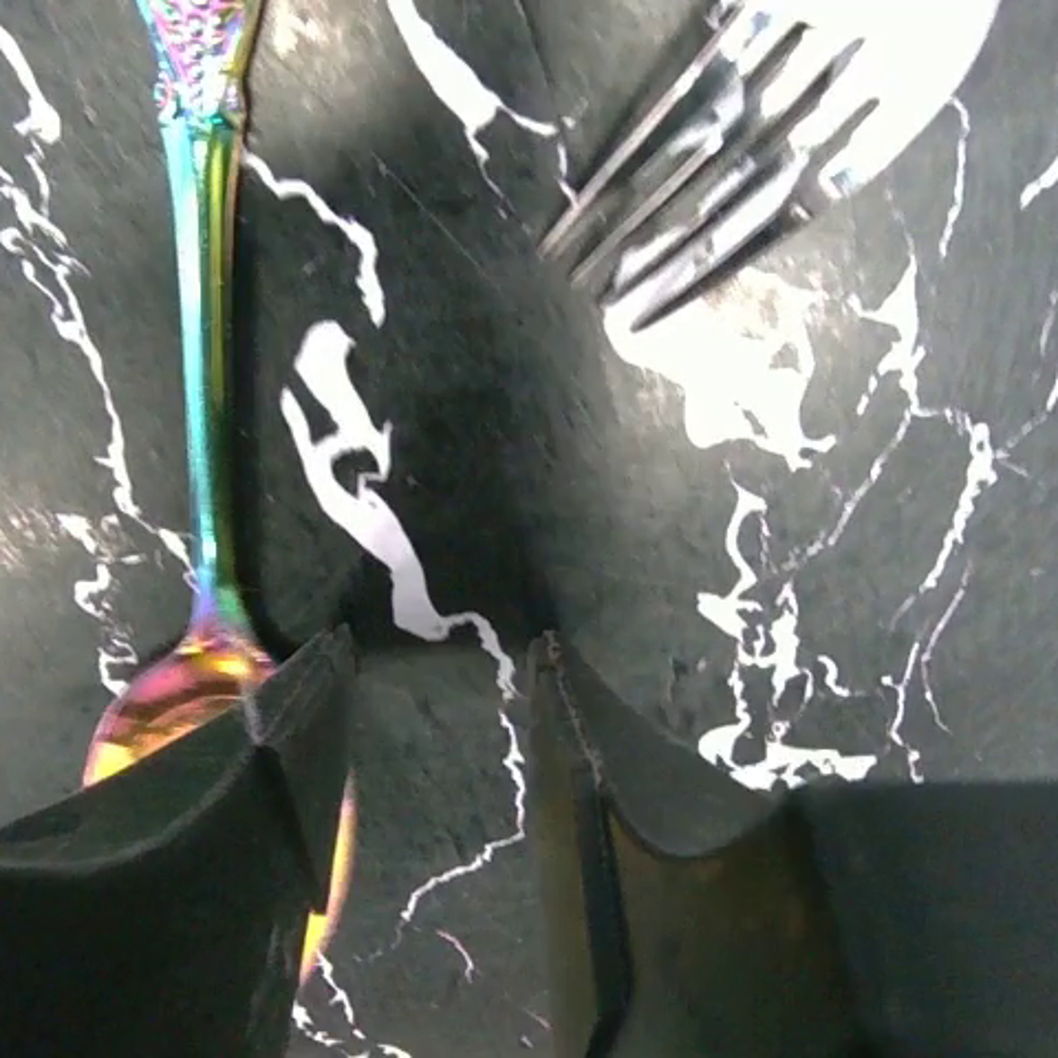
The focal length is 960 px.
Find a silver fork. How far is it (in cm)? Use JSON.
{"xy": [816, 82], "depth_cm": 11.0}
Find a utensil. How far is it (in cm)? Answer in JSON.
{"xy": [192, 688], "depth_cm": 14.8}
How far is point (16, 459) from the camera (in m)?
0.134
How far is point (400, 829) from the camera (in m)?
0.173
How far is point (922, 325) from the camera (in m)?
0.125
